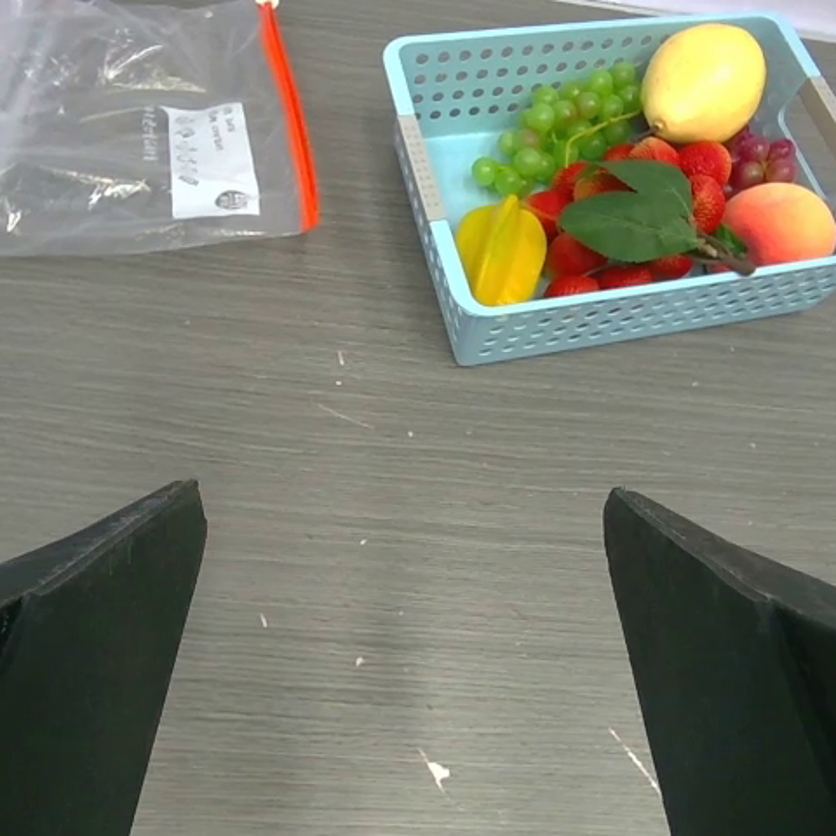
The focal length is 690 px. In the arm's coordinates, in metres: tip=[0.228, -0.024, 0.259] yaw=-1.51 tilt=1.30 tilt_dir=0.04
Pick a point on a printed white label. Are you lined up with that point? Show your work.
Printed white label: pixel (209, 140)
Going straight down, the gripper lands at: (360, 631)
Gap right in the image ~ -0.114 m
Gap up in the image ~ 0.306 m
Image right, in the arm's axes = (cos(yaw), sin(yaw)) = (cos(-1.51), sin(-1.51)) = (0.061, -0.998)
Image up, in the arm's axes = (-sin(yaw), cos(yaw)) = (0.998, 0.061)
Move = gap right * image right + gap up * image up = -0.114 * (0.061, -0.998) + 0.306 * (0.998, 0.061) = (0.298, 0.132) m
Target = tip + move = (0.228, -0.024) + (0.298, 0.132) = (0.526, 0.108) m
Distance to move = sqrt(0.298**2 + 0.132**2) = 0.326 m
Lined up (within 0.02 m)? 0.326 >= 0.02, so no
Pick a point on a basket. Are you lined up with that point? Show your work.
Basket: pixel (460, 86)
Going straight down, the gripper lands at: (360, 631)
Gap right in the image ~ 0.053 m
Gap up in the image ~ 0.356 m
Image right, in the arm's axes = (cos(yaw), sin(yaw)) = (cos(-1.51), sin(-1.51)) = (0.061, -0.998)
Image up, in the arm's axes = (-sin(yaw), cos(yaw)) = (0.998, 0.061)
Move = gap right * image right + gap up * image up = 0.053 * (0.061, -0.998) + 0.356 * (0.998, 0.061) = (0.359, -0.031) m
Target = tip + move = (0.228, -0.024) + (0.359, -0.031) = (0.587, -0.055) m
Distance to move = sqrt(0.359**2 + (-0.031)**2) = 0.360 m
Lined up (within 0.02 m)? 0.360 >= 0.02, so no
